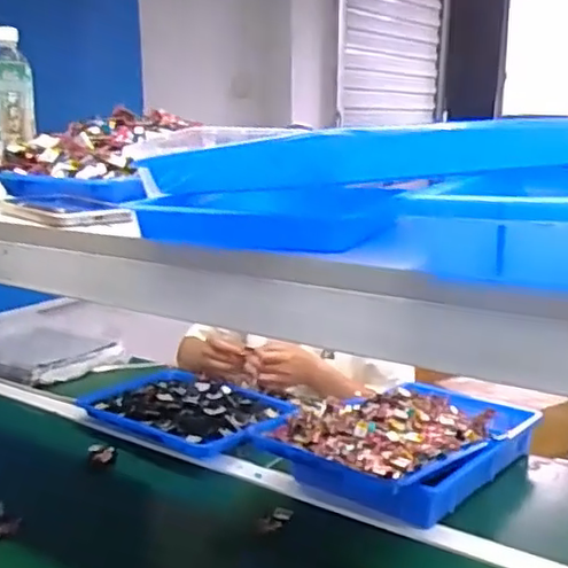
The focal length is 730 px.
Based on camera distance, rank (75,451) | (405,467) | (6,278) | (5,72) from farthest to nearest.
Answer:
1. (75,451)
2. (5,72)
3. (405,467)
4. (6,278)

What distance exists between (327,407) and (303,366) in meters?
0.23

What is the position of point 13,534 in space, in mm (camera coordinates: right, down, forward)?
(-340, 314, 880)

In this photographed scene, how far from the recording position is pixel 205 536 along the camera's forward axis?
3.335ft

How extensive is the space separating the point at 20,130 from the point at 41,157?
0.31 m

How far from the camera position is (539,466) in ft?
3.55

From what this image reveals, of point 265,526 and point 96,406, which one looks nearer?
point 265,526

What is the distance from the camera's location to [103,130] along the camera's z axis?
79.2 cm

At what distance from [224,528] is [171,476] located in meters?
0.11

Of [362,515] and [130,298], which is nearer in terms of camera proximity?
[130,298]

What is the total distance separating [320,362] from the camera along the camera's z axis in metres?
1.25

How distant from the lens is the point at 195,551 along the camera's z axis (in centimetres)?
100.9

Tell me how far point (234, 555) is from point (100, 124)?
626 millimetres

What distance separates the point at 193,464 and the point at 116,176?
0.48m

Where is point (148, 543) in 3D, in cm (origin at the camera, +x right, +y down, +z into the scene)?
(-18.8, 36.1, 98.3)

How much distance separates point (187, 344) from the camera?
1536 mm

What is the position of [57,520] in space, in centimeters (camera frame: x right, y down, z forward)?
(-29.6, 31.0, 92.2)

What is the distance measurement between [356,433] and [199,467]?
244mm

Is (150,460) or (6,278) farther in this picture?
(150,460)

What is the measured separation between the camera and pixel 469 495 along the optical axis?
0.95m

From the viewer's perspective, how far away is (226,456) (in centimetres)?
103.6

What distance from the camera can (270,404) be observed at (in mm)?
1186

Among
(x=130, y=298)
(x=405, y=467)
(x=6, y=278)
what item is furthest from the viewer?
(x=405, y=467)
